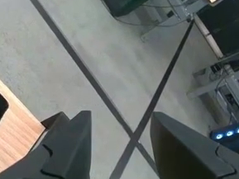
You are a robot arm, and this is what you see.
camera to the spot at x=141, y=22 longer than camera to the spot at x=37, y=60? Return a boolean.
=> True
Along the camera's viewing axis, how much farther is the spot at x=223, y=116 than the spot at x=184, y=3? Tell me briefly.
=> The spot at x=223, y=116 sits 0.91 m further back.
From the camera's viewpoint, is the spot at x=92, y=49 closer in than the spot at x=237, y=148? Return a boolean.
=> True
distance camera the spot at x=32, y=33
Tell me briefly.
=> That's 1.79 m.
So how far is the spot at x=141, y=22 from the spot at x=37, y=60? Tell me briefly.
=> Roughly 1.85 m.
